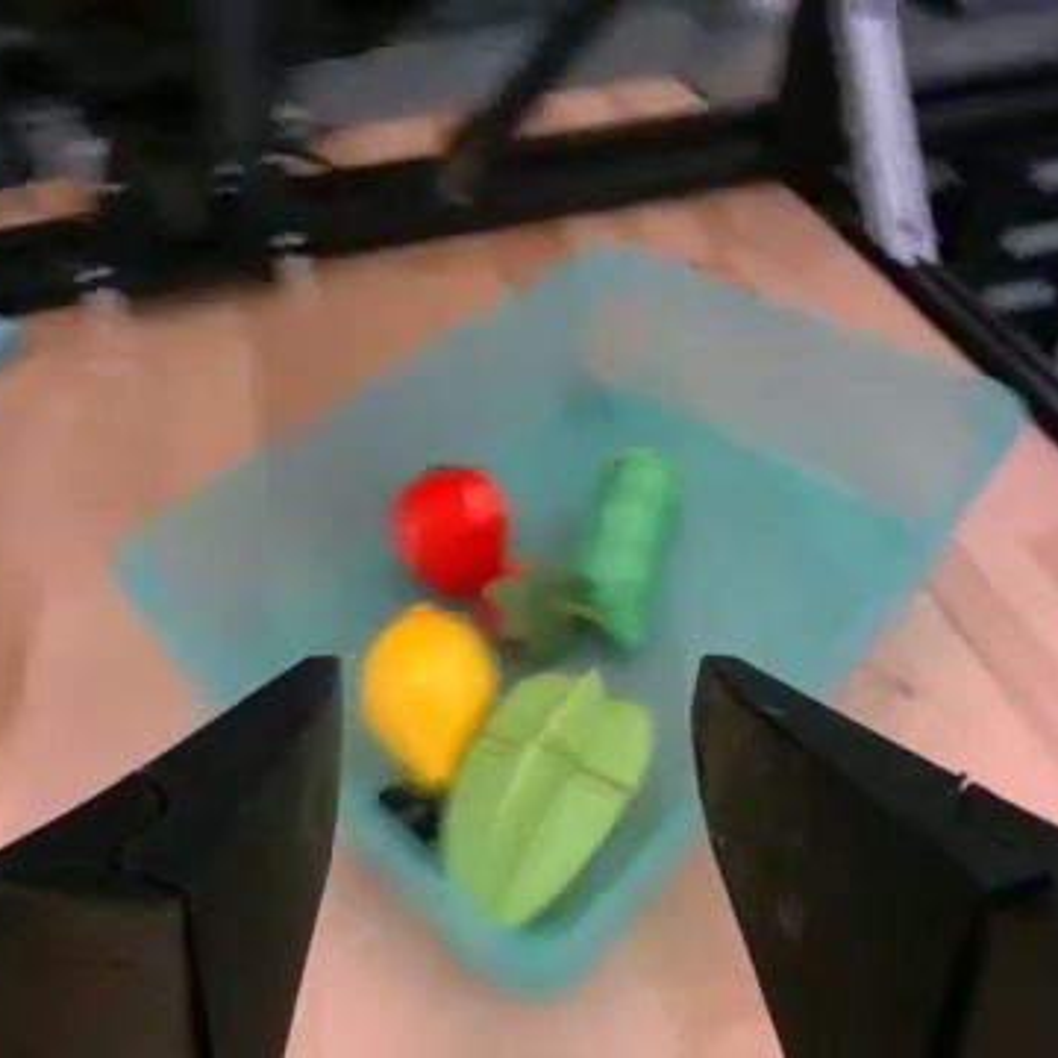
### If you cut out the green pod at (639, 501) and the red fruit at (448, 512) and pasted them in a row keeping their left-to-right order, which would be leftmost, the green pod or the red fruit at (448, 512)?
the red fruit

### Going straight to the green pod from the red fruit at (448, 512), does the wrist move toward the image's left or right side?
right

